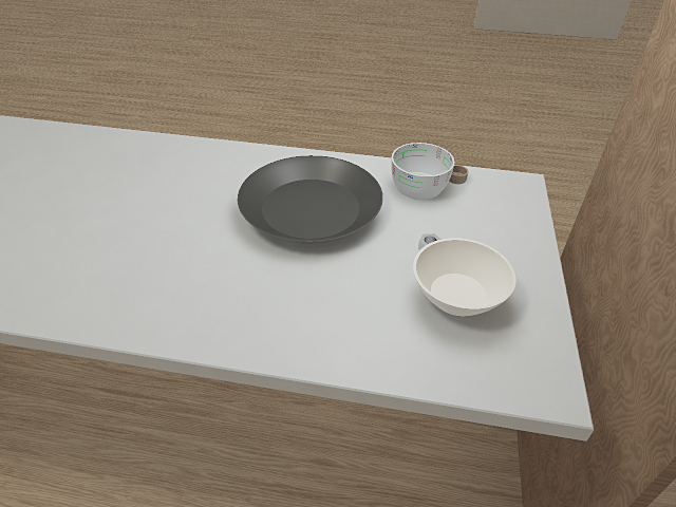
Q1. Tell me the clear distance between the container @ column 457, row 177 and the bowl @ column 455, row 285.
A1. 8.7 inches

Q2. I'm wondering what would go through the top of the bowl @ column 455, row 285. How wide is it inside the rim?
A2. 5.3 inches

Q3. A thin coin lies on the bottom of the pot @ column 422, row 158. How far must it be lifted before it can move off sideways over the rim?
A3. 2.2 inches

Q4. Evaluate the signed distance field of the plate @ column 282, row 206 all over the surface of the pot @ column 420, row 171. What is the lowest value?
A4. 1.3 inches

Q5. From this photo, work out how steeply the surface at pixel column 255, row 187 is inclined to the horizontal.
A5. 37°

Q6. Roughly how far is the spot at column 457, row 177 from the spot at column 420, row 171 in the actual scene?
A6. 2.9 inches

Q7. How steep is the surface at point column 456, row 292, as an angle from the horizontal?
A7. 0°

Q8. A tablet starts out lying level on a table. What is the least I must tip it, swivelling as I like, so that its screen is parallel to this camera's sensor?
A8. 48°

